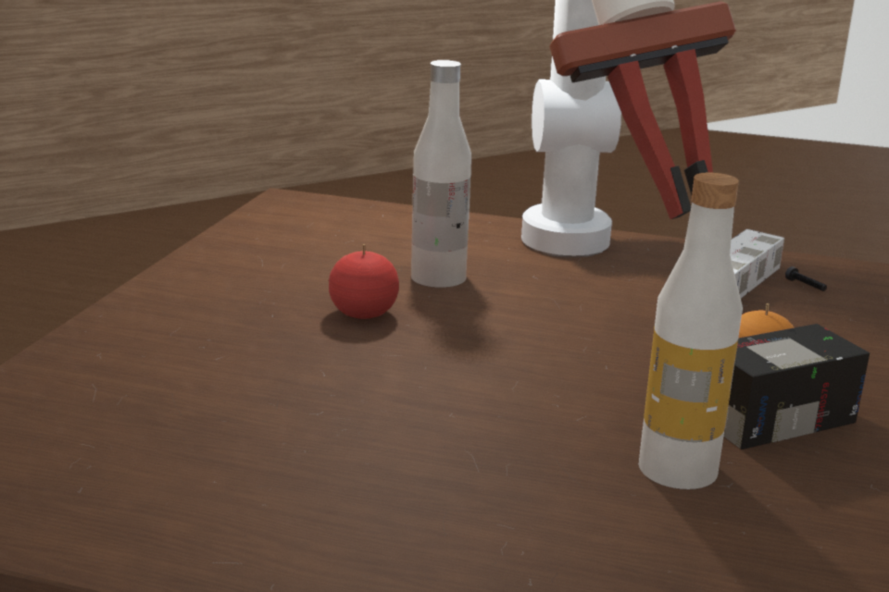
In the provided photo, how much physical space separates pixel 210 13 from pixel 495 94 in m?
1.363

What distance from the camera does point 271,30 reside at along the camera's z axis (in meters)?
4.120

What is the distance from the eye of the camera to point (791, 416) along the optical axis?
88.7 cm

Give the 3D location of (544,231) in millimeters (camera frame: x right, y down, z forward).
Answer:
(115, -73, 1260)

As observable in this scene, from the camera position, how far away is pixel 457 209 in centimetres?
114.2

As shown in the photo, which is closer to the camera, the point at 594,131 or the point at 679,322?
the point at 679,322

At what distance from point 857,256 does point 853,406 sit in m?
3.152

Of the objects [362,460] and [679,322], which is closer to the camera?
[679,322]

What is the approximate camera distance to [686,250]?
776 millimetres

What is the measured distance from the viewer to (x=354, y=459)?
84.5cm

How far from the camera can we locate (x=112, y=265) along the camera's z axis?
11.634ft

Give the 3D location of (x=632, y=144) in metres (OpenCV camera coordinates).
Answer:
(0.878, -0.709, 5.172)

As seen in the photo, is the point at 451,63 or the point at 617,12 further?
the point at 451,63

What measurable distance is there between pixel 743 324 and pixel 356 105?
11.813ft

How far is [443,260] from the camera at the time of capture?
115.9 centimetres

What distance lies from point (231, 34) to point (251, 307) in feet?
10.315

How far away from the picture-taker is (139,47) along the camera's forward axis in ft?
12.679
